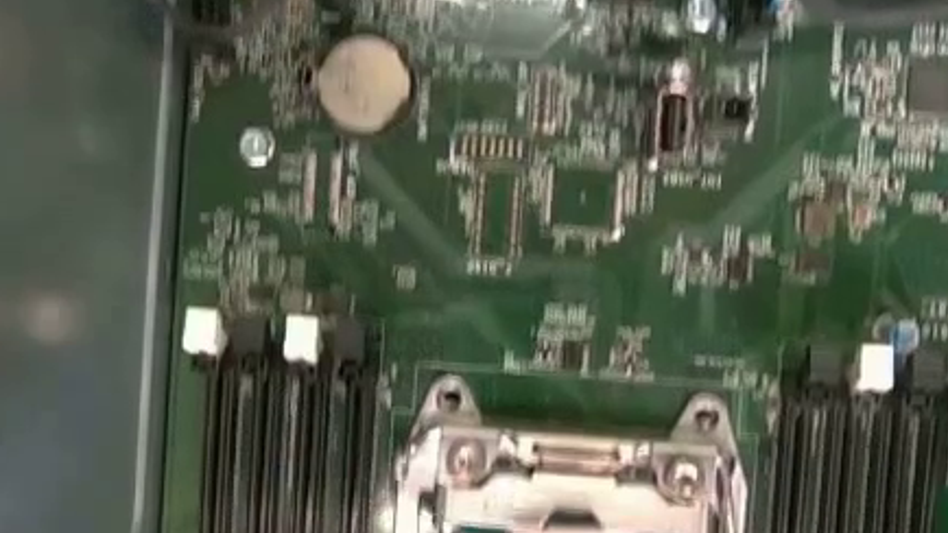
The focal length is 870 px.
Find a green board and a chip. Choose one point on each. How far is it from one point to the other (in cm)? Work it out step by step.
Green board: pixel (842, 199), depth ~ 18.6 cm
Chip: pixel (933, 79), depth ~ 18.7 cm
Difference across the image ~ 3.3 cm
Depth difference = 18.7 - 18.6 = 0.1 cm
Straight-line distance = sqrt(difference across the image**2 + depth difference**2) = sqrt(3.3**2 + 0.1**2) = 3.3 cm
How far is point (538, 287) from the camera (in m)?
0.189
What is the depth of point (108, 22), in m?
0.160
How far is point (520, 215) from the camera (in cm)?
18.9
